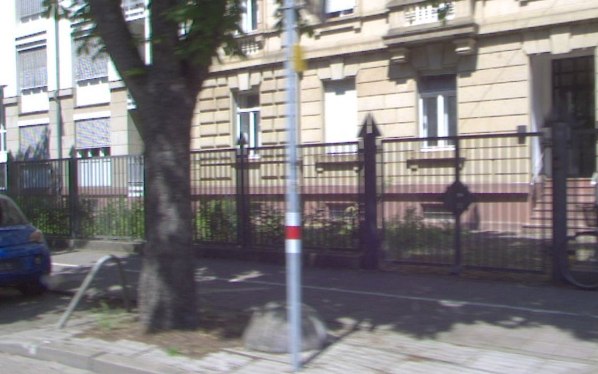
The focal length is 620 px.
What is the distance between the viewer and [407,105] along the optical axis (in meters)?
15.9

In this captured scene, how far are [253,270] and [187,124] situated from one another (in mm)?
4259

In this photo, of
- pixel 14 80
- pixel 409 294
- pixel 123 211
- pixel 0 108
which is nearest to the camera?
pixel 409 294

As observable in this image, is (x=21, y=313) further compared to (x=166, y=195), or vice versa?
(x=21, y=313)

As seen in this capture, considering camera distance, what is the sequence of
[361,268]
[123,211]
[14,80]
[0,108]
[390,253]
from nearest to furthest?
[361,268], [390,253], [123,211], [14,80], [0,108]

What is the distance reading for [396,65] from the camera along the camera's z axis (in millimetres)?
16049

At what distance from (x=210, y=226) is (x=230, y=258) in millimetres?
1113

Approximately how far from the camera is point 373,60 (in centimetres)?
1647

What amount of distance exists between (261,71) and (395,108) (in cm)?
461

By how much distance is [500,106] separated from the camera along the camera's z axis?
14297mm

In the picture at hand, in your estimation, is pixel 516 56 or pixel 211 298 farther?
pixel 516 56

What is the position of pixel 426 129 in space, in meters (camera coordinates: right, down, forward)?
(3.37, -1.46, 16.10)

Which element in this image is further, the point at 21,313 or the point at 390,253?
the point at 390,253

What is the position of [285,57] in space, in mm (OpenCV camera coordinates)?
(-367, -3548, 17907)

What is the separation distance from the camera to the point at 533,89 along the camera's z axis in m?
14.5

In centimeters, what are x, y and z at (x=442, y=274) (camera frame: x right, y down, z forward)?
(211, 123, 896)

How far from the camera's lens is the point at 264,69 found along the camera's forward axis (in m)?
18.6

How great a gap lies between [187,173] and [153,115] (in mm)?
621

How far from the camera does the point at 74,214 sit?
47.6ft

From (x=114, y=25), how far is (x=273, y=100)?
1222 cm

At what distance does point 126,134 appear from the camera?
22.8 meters

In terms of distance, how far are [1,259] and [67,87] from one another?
692 inches

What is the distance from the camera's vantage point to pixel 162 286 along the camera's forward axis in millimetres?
6108
